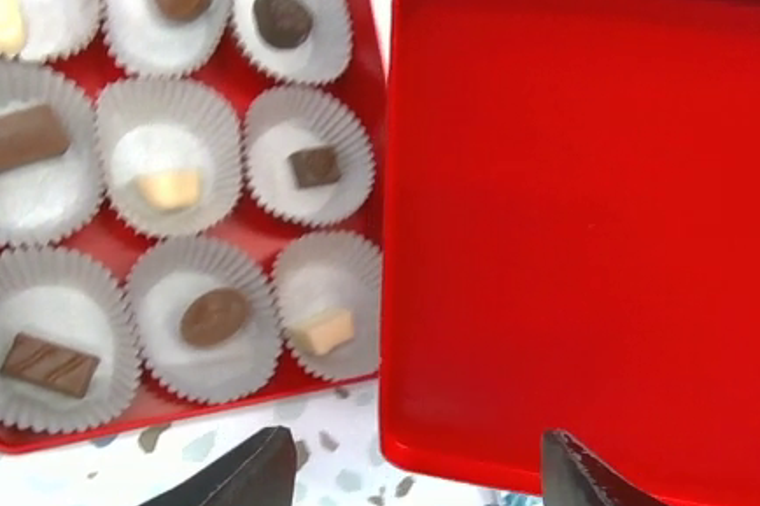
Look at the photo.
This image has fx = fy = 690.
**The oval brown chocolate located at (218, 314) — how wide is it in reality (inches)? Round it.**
1in

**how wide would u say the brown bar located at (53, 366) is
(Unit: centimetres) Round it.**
2cm

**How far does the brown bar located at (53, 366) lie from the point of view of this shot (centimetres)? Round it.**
30cm

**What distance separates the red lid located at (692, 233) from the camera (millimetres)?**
194mm

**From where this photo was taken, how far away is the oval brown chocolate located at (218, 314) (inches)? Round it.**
13in

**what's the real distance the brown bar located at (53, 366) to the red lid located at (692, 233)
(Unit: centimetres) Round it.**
27cm

